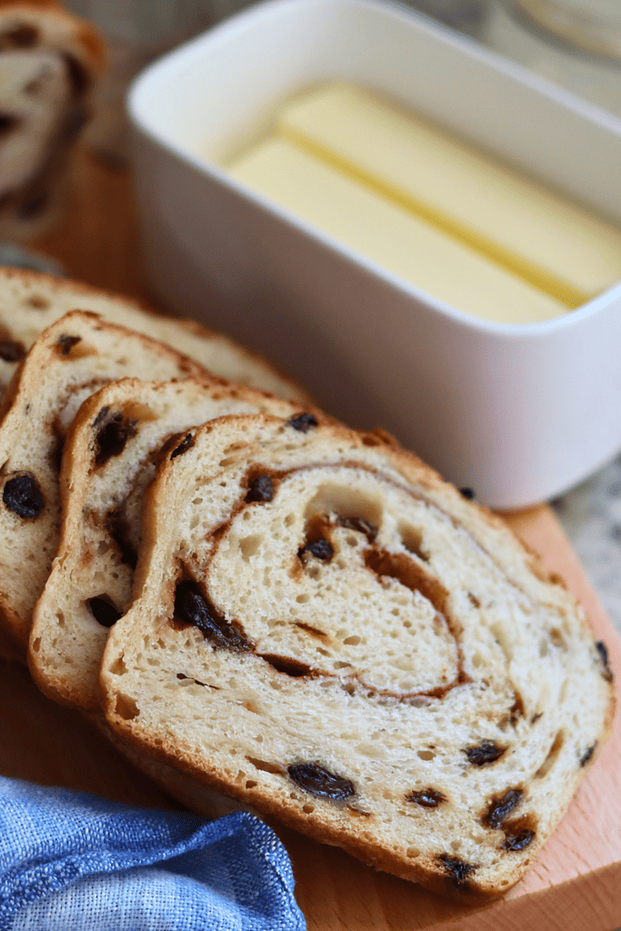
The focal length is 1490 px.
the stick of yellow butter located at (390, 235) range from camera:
392 mm
